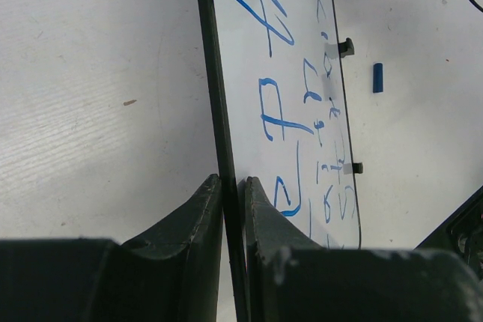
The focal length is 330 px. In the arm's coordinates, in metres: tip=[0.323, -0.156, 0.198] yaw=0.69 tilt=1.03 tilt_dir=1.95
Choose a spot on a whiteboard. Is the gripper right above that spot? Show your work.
Whiteboard: pixel (276, 31)
Where the gripper would land: (155, 174)
Gap right in the image ≈ 0.043 m
Gap up in the image ≈ 0.093 m
Image right, in the arm's axes = (cos(yaw), sin(yaw)) = (cos(0.69), sin(0.69)) = (0.771, 0.637)
Image up, in the arm's axes = (-sin(yaw), cos(yaw)) = (-0.637, 0.771)
Move = gap right * image right + gap up * image up = 0.043 * (0.771, 0.637) + 0.093 * (-0.637, 0.771) = (-0.026, 0.099) m
New position = tip + move = (0.323, -0.156) + (-0.026, 0.099) = (0.297, -0.057) m
Distance to move = sqrt((-0.026)^2 + 0.099^2) = 0.102 m
Lined up (within 0.02 m)? 0.102 >= 0.02, so no
